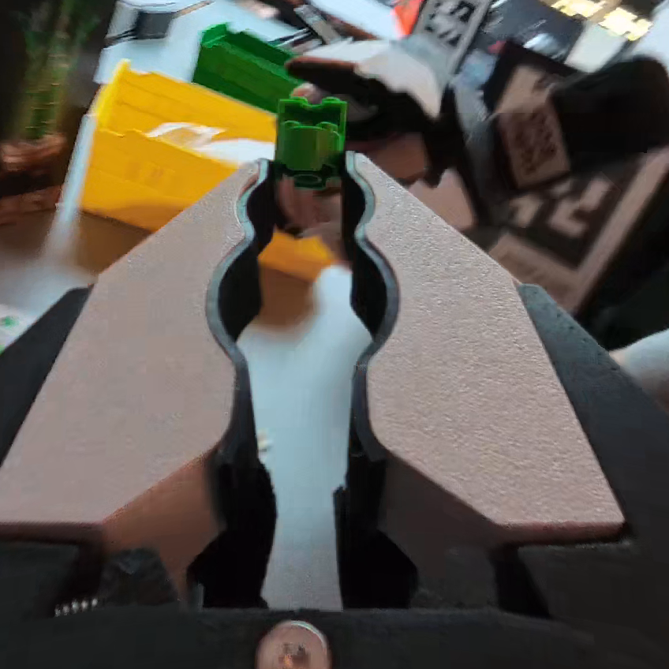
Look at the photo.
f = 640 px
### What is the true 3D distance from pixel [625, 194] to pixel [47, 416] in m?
0.755 meters.

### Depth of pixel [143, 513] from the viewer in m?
0.069 meters.

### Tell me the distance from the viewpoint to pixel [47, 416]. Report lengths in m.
0.077 meters.

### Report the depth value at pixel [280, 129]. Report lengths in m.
0.134 meters.

